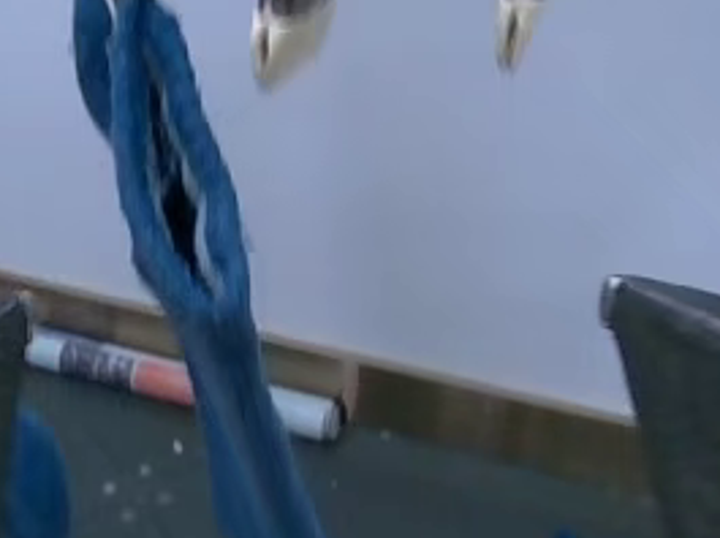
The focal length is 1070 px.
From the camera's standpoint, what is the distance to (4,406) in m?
0.09

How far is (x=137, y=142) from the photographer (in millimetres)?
258

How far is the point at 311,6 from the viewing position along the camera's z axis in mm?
262

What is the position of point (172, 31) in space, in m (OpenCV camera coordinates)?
(-0.047, -0.059, 0.256)

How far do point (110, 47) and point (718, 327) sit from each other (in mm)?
201

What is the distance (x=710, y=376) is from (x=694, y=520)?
0.48 inches

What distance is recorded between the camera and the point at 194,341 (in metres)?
0.27

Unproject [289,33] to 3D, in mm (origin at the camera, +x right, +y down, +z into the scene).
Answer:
(-18, -59, 265)

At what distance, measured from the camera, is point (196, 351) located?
27.4 centimetres

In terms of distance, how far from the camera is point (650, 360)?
0.10 metres

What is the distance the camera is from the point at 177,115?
257 millimetres

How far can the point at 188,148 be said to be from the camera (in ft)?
0.85

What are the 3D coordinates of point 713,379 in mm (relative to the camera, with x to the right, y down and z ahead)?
(28, 9, 88)

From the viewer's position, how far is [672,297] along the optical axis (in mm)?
101
